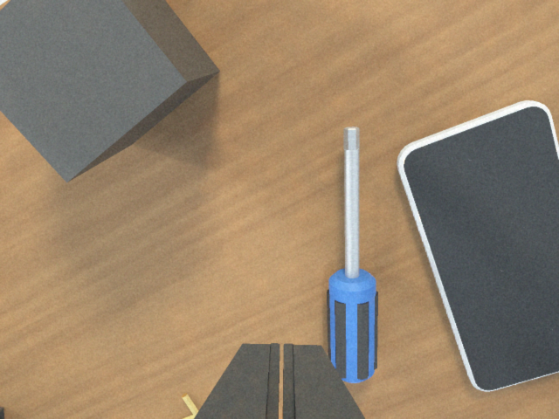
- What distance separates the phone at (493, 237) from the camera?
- About 24.8 centimetres
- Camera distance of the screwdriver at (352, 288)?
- About 24.3 centimetres
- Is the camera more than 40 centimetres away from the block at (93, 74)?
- No
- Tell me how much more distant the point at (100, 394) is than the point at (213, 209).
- About 4.2 centimetres
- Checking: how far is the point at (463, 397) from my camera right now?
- About 28.9 centimetres
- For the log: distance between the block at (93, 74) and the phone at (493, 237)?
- About 20.0 centimetres
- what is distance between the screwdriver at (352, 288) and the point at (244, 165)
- About 8.3 centimetres
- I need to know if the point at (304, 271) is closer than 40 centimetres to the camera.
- Yes
